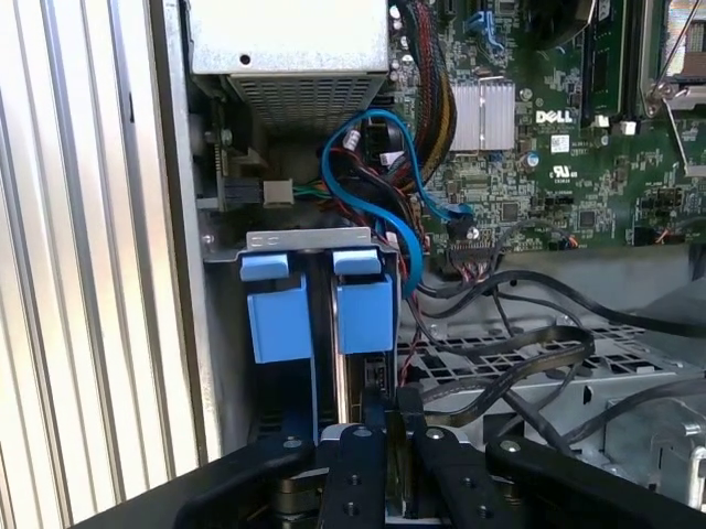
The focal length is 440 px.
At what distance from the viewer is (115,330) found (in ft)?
1.01

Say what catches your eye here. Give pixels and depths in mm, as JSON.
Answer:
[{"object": "blue drive bay latches", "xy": [363, 314], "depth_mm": 160}]

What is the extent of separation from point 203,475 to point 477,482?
58 mm

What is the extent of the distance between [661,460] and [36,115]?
1.329ft

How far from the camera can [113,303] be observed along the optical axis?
0.30 meters

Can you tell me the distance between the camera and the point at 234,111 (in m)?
0.17

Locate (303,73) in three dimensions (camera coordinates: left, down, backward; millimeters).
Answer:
(16, -63, -138)

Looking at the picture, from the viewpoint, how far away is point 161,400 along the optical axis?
320 millimetres

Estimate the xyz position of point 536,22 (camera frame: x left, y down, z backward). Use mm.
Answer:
(-108, -146, -255)

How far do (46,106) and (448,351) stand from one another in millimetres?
306

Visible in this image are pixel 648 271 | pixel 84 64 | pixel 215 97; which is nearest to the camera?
pixel 215 97

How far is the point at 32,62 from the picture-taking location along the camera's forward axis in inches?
10.83

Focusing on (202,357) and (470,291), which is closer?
(202,357)

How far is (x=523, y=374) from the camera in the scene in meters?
0.18

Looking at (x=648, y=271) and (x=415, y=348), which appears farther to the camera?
(x=648, y=271)

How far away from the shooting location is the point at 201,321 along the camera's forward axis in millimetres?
145

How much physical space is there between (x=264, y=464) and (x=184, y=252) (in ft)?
0.25

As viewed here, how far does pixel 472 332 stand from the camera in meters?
0.31
